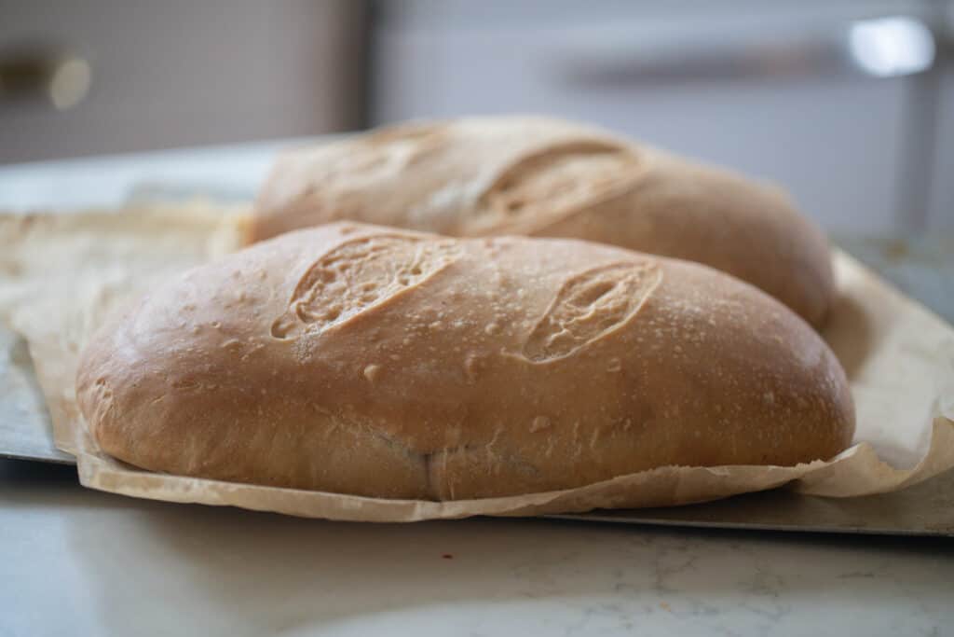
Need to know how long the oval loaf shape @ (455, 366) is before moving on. 28.0 cm
